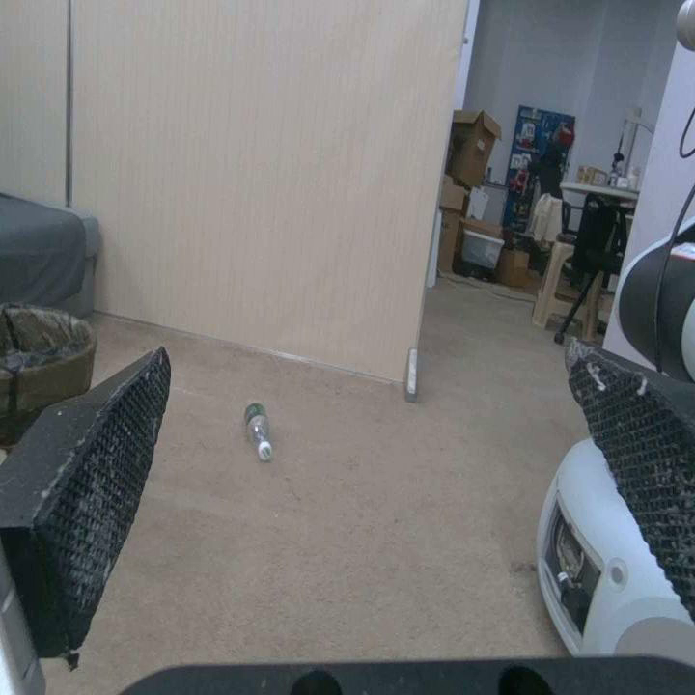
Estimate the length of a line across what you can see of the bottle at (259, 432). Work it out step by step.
Real size: about 13.1 cm
Edges: (253, 403), (265, 460)
Size in pixels = sqrt((265 - 253)^2 + (460 - 403)^2) = 58 px
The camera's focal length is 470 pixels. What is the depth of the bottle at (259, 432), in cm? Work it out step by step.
Distance from the camera = focal length * real size / size in pixels = 470 * 13.1 / 58 = 106.2 cm
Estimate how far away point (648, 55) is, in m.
5.305
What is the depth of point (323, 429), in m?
1.277
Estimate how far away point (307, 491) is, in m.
1.018
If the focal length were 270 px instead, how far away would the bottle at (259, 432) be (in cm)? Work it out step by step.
Distance from the camera = focal length * real size / size in pixels = 270 * 13.1 / 58 = 61.0 cm
